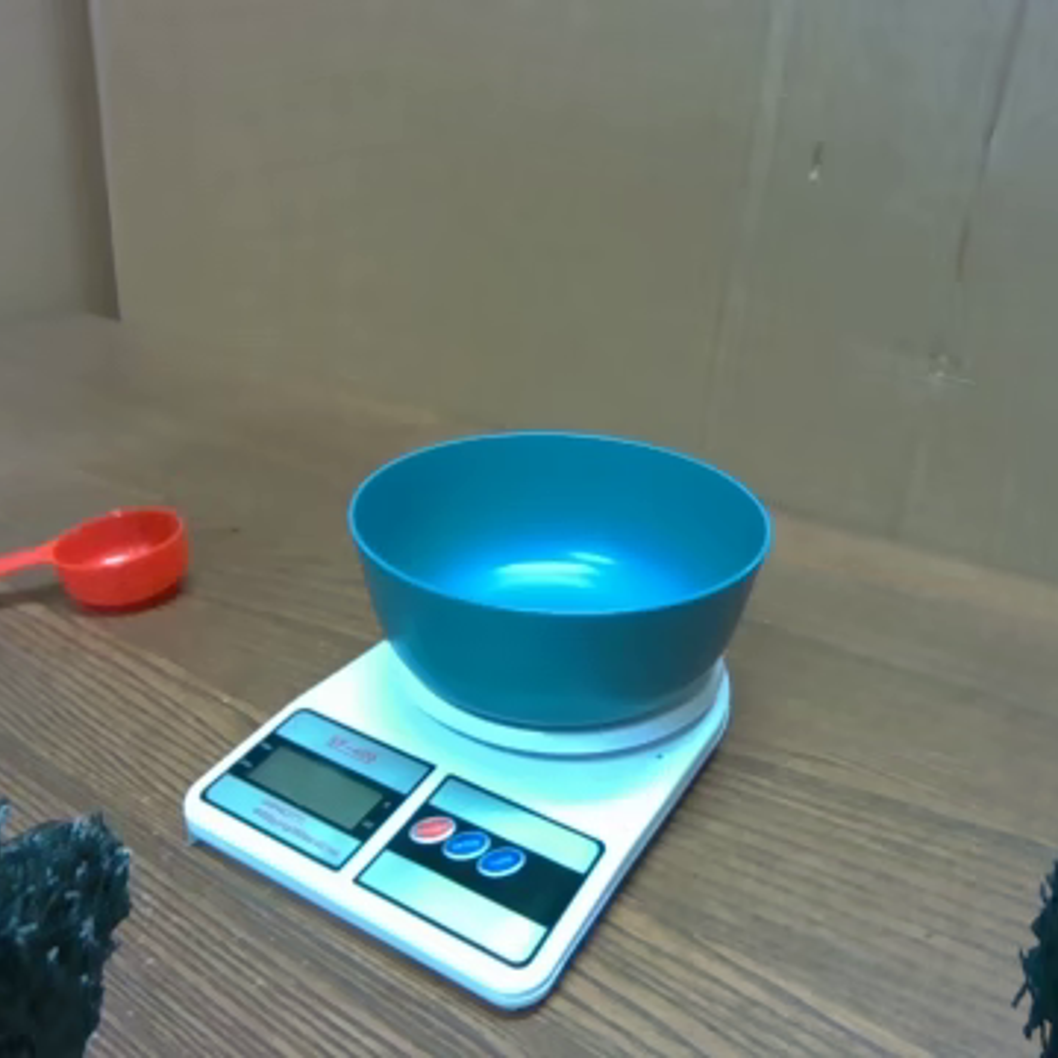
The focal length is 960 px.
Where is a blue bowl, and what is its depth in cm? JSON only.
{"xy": [562, 548], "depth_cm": 46.1}
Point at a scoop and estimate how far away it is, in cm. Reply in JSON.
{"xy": [119, 556], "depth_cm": 50.1}
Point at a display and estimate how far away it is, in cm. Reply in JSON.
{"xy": [295, 777], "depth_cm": 35.1}
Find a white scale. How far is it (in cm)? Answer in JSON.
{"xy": [459, 827], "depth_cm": 33.3}
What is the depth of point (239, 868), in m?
0.33
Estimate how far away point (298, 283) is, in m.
0.84
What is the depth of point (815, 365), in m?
0.62
